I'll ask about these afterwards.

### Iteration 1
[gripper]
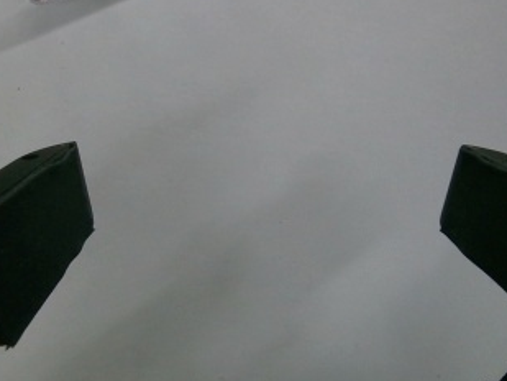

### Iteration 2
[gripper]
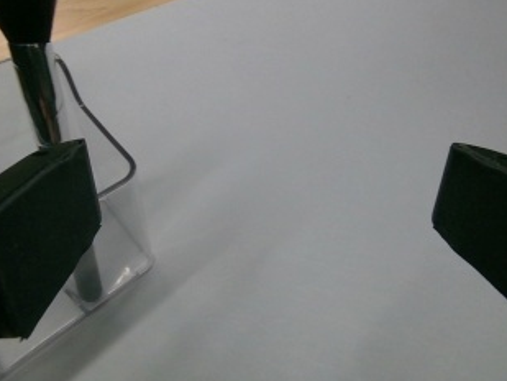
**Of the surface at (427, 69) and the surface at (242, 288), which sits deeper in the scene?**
Probably the surface at (427, 69).

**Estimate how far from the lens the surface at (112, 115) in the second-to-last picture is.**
That's 18.2 cm.

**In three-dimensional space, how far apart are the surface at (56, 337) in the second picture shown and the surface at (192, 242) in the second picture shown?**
8.1 cm or so.

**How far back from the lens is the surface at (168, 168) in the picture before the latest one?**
The camera is 17.1 cm from the surface at (168, 168) in the picture before the latest one.

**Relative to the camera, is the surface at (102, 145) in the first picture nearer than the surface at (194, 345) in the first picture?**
No.

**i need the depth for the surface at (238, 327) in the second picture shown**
It's about 18.3 cm away.

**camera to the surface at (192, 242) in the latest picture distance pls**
Roughly 20.5 cm from the viewpoint.

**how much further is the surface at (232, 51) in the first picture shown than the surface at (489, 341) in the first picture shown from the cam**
It's 6.0 cm deeper.

